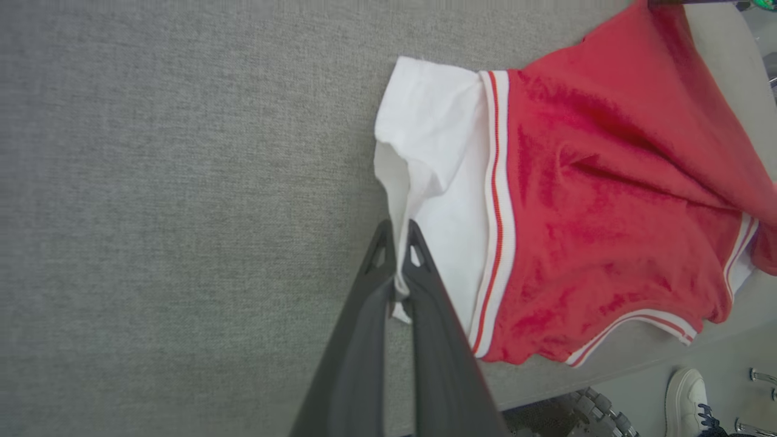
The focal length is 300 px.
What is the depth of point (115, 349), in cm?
11.5
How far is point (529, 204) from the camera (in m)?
0.173
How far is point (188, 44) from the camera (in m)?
0.128
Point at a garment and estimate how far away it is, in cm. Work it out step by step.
Pixel: (605, 228)
Edge pixels: (546, 56), (612, 329)
Size in the image = sqrt((612 - 546)^2 + (329 - 56)^2) = 281 px
Actual size ≈ 19.0 cm
Depth = focal length * actual size / size in the image = 300 * 19.0 / 281 = 20.3 cm
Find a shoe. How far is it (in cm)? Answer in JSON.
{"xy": [689, 411], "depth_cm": 70.6}
